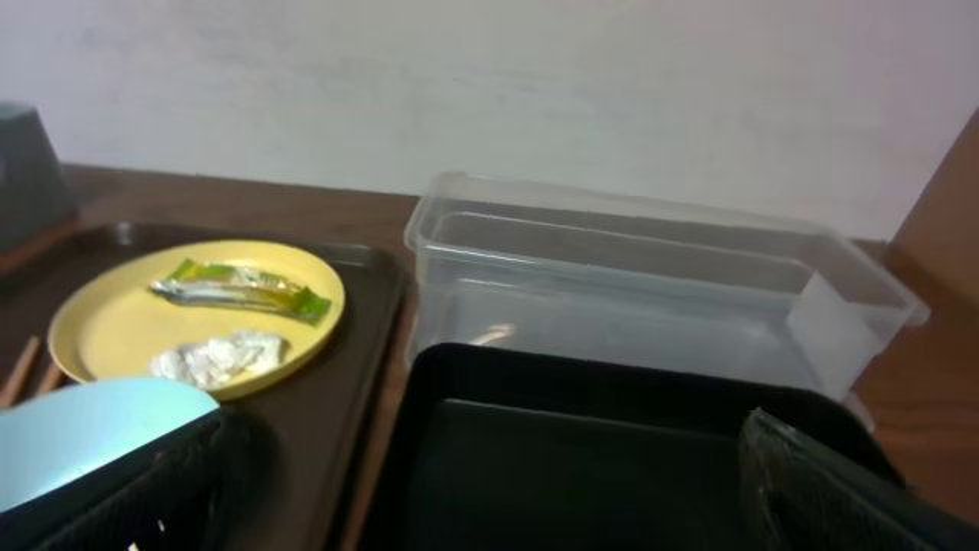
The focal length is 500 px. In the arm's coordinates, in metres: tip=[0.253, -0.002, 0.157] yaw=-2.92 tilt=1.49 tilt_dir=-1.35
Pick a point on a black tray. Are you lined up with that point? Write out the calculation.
Black tray: pixel (559, 453)
Where the gripper would land, going straight down: below the image
Error right in the image ≈ 0.053 m
Error up in the image ≈ 0.142 m
Image right, in the arm's axes = (cos(yaw), sin(yaw)) = (cos(-2.92), sin(-2.92)) = (-0.976, -0.220)
Image up, in the arm's axes = (-sin(yaw), cos(yaw)) = (0.220, -0.976)
Move = error right × image right + error up × image up = 0.053 × (-0.976, -0.220) + 0.142 × (0.220, -0.976) = (-0.020, -0.150) m
New position = tip + move = (0.253, -0.002) + (-0.020, -0.150) = (0.233, -0.152) m
Distance to move = √((-0.020)² + (-0.150)²) = 0.151 m
Lined up (within 0.02 m)? 0.151 ≥ 0.02, so no
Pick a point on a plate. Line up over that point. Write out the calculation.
Plate: pixel (117, 323)
Where the gripper would land, going straight down: below the image
Error right in the image ≈ -0.252 m
Error up in the image ≈ 0.216 m
Image right, in the arm's axes = (cos(yaw), sin(yaw)) = (cos(-2.92), sin(-2.92)) = (-0.976, -0.220)
Image up, in the arm's axes = (-sin(yaw), cos(yaw)) = (0.220, -0.976)
Move = error right × image right + error up × image up = -0.252 × (-0.976, -0.220) + 0.216 × (0.220, -0.976) = (0.293, -0.155) m
New position = tip + move = (0.253, -0.002) + (0.293, -0.155) = (0.546, -0.157) m
Distance to move = √(0.293² + (-0.155)²) = 0.331 m
Lined up before moving (within 0.02 m)? 0.331 ≥ 0.02, so no
